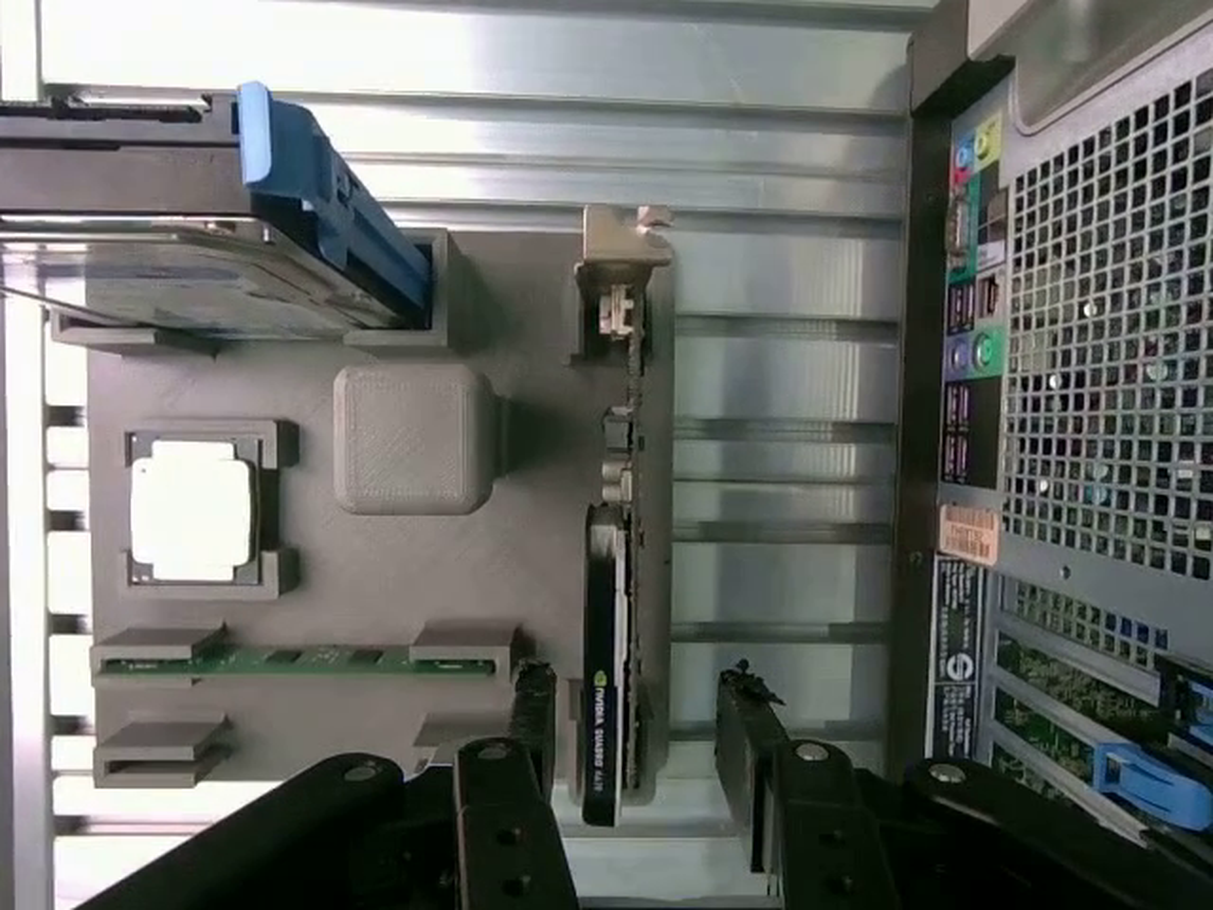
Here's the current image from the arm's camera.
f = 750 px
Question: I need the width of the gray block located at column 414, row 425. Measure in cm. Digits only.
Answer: 3.1

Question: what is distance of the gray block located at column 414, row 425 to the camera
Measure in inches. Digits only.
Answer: 5.5

